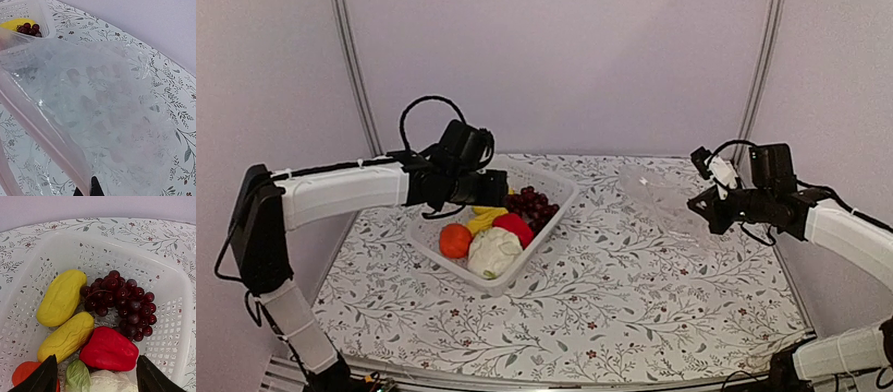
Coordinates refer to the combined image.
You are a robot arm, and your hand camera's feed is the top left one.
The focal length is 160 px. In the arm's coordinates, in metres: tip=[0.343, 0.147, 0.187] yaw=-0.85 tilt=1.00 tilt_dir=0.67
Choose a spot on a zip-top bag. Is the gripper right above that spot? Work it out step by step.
Zip-top bag: at (94, 107)
Where the gripper would land: (81, 186)
Gap right in the picture ≈ 0.028 m
Gap up in the picture ≈ 0.156 m
Picture right, in the arm's axes = (cos(yaw), sin(yaw)) = (cos(-0.85), sin(-0.85)) = (0.660, -0.751)
Picture up, in the arm's axes = (-sin(yaw), cos(yaw)) = (0.751, 0.660)
Move = gap right * picture right + gap up * picture up = 0.028 * (0.660, -0.751) + 0.156 * (0.751, 0.660) = (0.136, 0.082) m
Goal = tip + move = (0.343, 0.147) + (0.136, 0.082) = (0.479, 0.229) m
Distance to move = sqrt(0.136^2 + 0.082^2) = 0.159 m
Lined up (within 0.02 m)? 0.159 >= 0.02, so no
